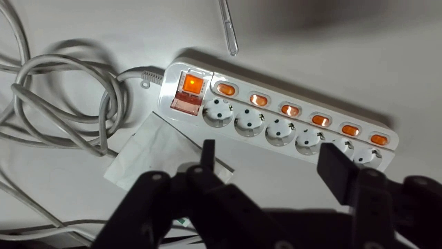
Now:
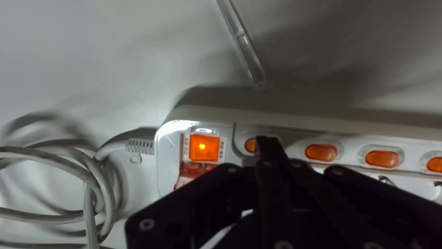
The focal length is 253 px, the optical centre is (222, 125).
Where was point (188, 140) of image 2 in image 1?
[184, 77]
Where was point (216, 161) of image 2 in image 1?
[198, 94]
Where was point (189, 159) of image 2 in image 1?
[182, 89]
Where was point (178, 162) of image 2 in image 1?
[176, 89]
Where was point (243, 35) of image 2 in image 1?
[229, 22]
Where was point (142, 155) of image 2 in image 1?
[150, 83]
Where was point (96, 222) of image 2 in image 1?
[106, 126]
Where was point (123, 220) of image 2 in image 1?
[124, 129]
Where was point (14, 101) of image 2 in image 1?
[67, 28]
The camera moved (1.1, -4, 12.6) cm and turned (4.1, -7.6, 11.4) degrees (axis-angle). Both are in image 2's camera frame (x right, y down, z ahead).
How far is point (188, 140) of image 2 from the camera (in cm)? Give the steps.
Match in image 1: (184, 77)
Lens distortion: small
Corrected for the turn = (184, 77) rotated by (-4.1, 7.6, -11.4) degrees = (211, 101)
Disparity in y = 101 − 140 = -39 px
Pixels from centre = 101 − 125 = -24 px
Depth = (focal length × move down − pixels from centre × move ahead) ÷ disparity = (253 × (-4) − (-24) × 12.6) ÷ (-39) = (-1012 − (-302.4)) ÷ (-39) = -709.6 ÷ (-39) = 18.2 cm
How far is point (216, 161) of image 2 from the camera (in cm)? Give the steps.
Match in image 1: (198, 94)
Lens distortion: small
Corrected for the turn = (198, 94) rotated by (-4.1, 7.6, -11.4) degrees = (228, 114)
Disparity in y = 114 − 161 = -47 px
Pixels from centre = 114 − 125 = -11 px
Depth = (focal length × move down − pixels from centre × move ahead) ÷ disparity = (253 × (-4) − (-11) × 12.6) ÷ (-47) = (-1012 − (-138.6)) ÷ (-47) = -873.4 ÷ (-47) = 18.6 cm
